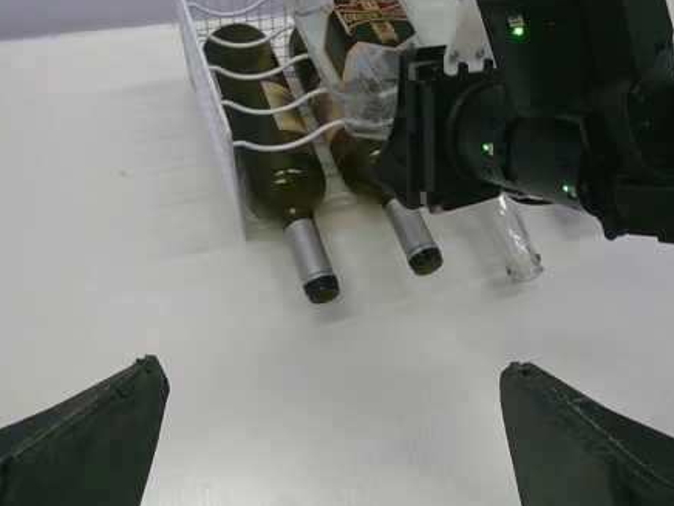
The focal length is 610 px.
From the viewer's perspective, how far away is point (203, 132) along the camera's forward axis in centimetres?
63.7

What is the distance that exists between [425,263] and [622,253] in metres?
0.22

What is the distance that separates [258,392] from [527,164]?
0.29 metres

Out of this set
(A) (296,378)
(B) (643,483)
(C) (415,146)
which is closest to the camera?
(B) (643,483)

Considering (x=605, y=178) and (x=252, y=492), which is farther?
(x=252, y=492)

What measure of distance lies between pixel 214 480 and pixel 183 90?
409mm

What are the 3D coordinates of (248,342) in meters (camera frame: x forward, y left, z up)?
(0.519, 0.076, -0.078)

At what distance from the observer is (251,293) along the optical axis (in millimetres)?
544

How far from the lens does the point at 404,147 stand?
413 mm

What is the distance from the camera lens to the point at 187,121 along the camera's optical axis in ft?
2.11

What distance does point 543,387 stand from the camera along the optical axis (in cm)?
11.7

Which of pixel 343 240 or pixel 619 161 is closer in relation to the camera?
pixel 619 161

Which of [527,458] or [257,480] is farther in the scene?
[257,480]

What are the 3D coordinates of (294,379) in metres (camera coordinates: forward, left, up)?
(0.504, 0.035, -0.107)

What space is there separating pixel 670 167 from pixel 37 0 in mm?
657

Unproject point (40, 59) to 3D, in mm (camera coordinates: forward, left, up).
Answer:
(678, 319, 207)

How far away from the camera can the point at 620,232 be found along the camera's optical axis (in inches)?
11.44

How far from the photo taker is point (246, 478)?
1.511ft

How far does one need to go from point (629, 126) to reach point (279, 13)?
0.50 metres

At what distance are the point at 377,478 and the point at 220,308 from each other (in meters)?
0.20

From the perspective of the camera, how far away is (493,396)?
0.50 meters

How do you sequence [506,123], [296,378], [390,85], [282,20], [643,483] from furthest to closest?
1. [282,20]
2. [296,378]
3. [390,85]
4. [506,123]
5. [643,483]

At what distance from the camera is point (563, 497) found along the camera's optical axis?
0.10 metres
